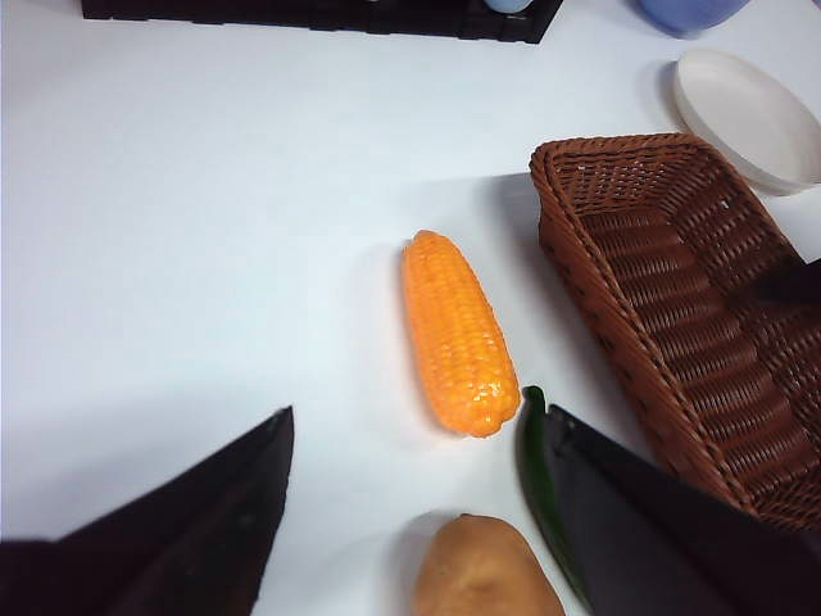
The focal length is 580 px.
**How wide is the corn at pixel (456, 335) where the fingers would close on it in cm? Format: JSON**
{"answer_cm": 5.3}

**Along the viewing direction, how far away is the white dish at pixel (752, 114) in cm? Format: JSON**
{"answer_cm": 65.6}

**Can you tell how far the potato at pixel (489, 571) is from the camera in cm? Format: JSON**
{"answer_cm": 24.0}

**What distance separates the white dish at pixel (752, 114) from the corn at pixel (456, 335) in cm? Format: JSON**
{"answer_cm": 54.0}

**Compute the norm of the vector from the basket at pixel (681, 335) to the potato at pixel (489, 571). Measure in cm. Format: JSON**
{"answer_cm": 25.1}

